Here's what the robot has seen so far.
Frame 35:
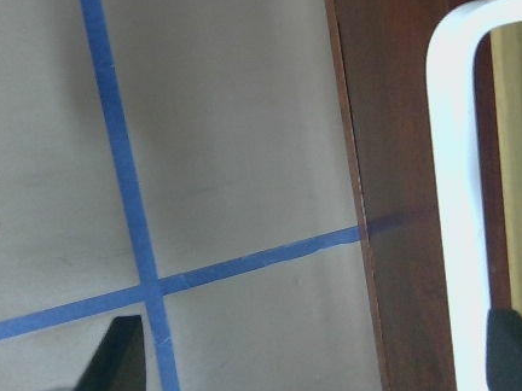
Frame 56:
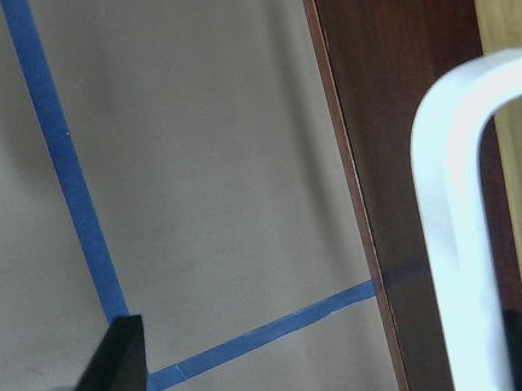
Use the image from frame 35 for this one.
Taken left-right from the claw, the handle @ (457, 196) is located 44 mm right.
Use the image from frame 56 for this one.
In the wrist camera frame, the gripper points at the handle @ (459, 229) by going up.
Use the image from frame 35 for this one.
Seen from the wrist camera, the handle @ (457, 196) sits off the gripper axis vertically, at 35 mm up.
